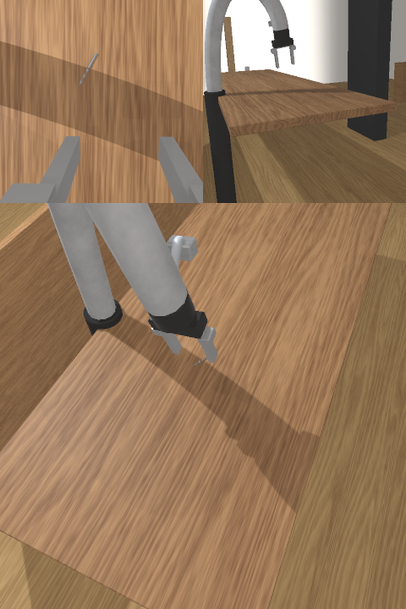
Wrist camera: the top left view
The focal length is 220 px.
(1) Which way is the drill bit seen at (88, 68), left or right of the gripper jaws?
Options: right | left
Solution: left
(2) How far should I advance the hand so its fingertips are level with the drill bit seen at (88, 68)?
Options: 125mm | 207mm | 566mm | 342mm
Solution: 125mm
